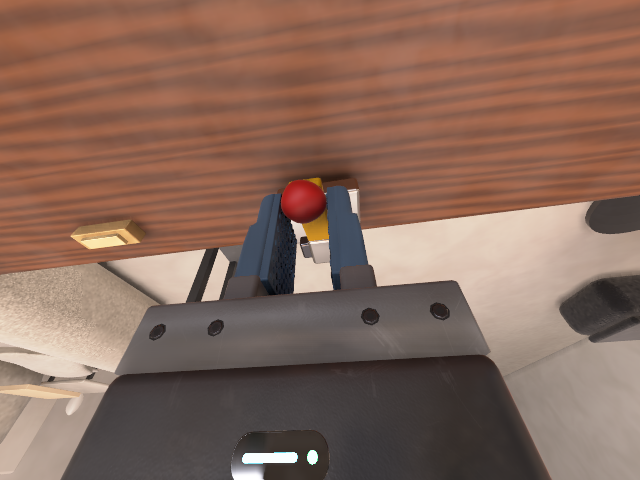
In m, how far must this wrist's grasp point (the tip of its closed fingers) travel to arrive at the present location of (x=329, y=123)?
0.081

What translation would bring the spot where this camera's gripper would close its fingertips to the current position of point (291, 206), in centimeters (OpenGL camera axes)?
(-0.7, 0.2, 2.7)

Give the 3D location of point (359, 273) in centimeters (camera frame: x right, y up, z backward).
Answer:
(1.3, -1.1, -7.7)

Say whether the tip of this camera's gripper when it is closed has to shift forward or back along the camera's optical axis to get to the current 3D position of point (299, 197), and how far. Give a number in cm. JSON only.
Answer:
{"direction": "back", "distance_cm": 2.8}

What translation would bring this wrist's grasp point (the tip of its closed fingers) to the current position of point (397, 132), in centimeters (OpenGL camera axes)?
(6.4, 6.8, -4.2)

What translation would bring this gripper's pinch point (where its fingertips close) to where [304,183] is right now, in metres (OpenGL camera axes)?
(-0.002, 0.013, 0.025)

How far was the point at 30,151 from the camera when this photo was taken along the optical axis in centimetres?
17.7

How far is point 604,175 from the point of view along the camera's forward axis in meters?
0.207

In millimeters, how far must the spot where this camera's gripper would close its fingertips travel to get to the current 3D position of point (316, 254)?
55

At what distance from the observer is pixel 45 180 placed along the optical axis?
0.643 ft

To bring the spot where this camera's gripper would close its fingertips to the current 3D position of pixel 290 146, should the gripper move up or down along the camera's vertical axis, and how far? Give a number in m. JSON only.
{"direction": "up", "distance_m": 0.060}

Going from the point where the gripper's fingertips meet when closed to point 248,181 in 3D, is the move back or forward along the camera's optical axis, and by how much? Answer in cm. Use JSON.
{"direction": "forward", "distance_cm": 7.1}

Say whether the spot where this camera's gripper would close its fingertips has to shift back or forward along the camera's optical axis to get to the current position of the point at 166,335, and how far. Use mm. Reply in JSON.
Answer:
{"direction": "back", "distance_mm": 65}

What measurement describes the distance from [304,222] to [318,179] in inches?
1.01

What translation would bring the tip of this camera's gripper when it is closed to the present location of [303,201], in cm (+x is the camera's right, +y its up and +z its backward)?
(-0.2, 0.4, 2.8)

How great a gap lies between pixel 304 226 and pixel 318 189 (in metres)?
0.047

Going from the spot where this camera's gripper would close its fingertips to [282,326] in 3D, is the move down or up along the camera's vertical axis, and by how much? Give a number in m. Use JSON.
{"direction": "down", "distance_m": 0.036}

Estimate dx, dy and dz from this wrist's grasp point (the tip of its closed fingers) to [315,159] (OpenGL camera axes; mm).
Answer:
(2, 53, -57)

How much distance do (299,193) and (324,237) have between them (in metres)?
0.067

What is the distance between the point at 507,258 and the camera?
1668mm
